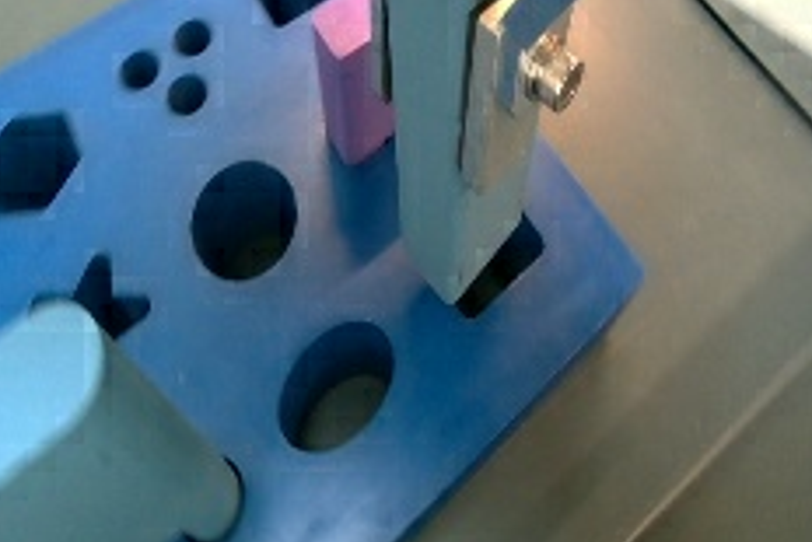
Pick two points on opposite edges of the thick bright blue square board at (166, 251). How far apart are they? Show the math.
Real size ≈ 23.4 cm
Edges: (14, 66), (401, 536)
Size in pixels = √((401 - 14)² + (536 - 66)²) = 609 px
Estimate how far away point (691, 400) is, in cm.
25.1
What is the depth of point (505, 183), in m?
0.17
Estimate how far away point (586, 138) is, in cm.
30.6
